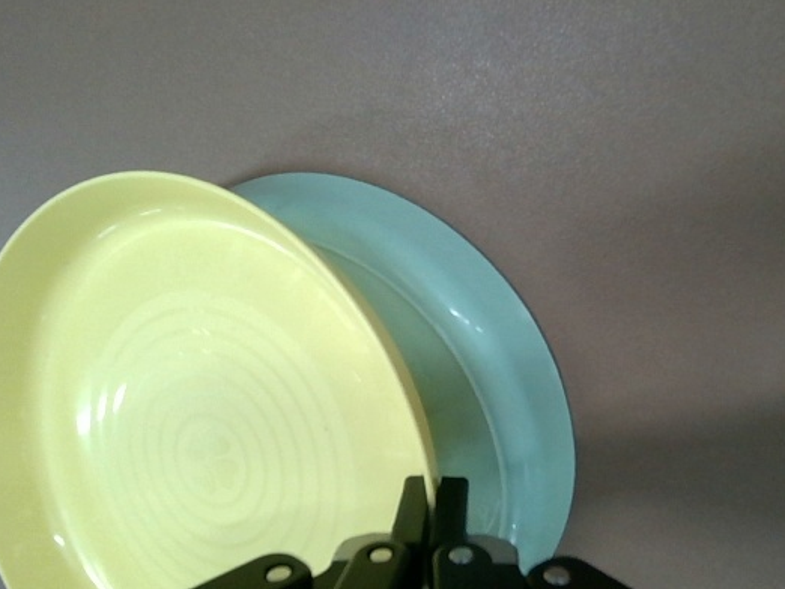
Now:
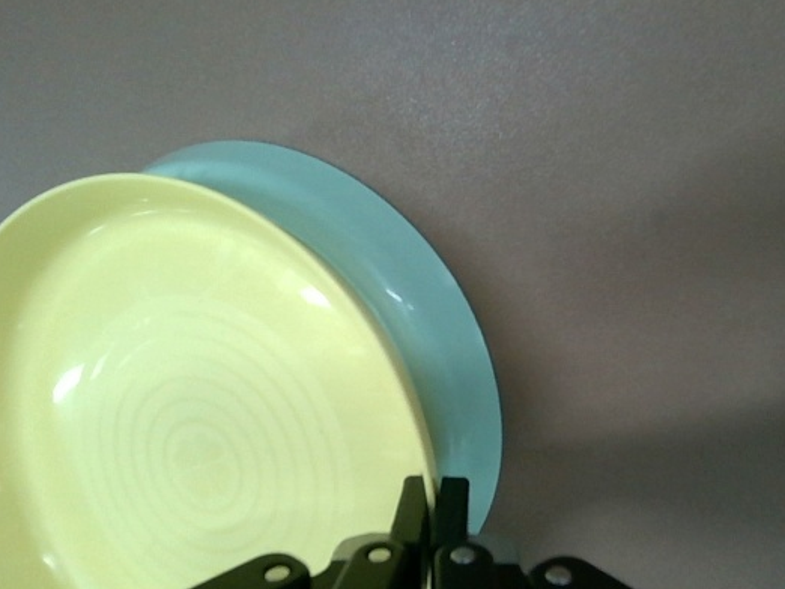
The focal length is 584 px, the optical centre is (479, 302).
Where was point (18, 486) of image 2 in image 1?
[90, 508]
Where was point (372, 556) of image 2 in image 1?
on the gripper
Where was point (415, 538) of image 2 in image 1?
on the gripper
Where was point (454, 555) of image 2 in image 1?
on the gripper
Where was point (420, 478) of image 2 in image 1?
on the gripper
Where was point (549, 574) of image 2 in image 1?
on the gripper
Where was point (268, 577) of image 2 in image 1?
on the gripper
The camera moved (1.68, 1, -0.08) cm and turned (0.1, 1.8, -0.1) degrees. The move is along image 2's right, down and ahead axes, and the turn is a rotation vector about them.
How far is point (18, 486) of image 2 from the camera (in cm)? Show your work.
Match in image 1: (90, 508)
Lens distortion: small
Without the rotation = (90, 508) rotated by (-0.1, -1.8, 0.1) degrees = (62, 513)
Shift in x = 62 - 18 = 44 px
Pixels from centre = 62 - 479 = -417 px
Depth = (focal length × move right - pixels from centre × move ahead) / shift = (584 × 1.68 - (-417) × (-0.08)) / 44 = (981.12 - 33.36) / 44 = 947.76 / 44 = 21.5 cm
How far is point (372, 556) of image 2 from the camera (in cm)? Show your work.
Match in image 1: it moves with the camera, so can't triangulate
Depth ≈ 11.8 cm
